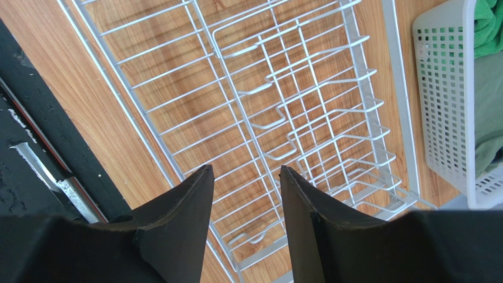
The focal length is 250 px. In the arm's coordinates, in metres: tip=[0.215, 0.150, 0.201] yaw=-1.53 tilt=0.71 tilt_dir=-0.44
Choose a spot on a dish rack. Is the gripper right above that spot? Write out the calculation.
Dish rack: pixel (268, 126)
Spot straight below the gripper: (195, 118)
Gap right in the picture ≈ 0.068 m
Gap up in the picture ≈ -0.002 m
Picture right, in the arm's axes = (cos(yaw), sin(yaw)) = (cos(-1.53), sin(-1.53)) = (0.041, -0.999)
Picture up, in the arm's axes = (-sin(yaw), cos(yaw)) = (0.999, 0.041)
Move = gap right · picture right + gap up · picture up = 0.068 · (0.041, -0.999) + (-0.002) · (0.999, 0.041) = (0.001, -0.068) m
Goal = tip + move = (0.215, 0.150) + (0.001, -0.068) = (0.216, 0.082) m
Distance to move = √(0.001² + (-0.068)²) = 0.068 m
Lined up (within 0.02 m)? 0.068 ≥ 0.02, so no
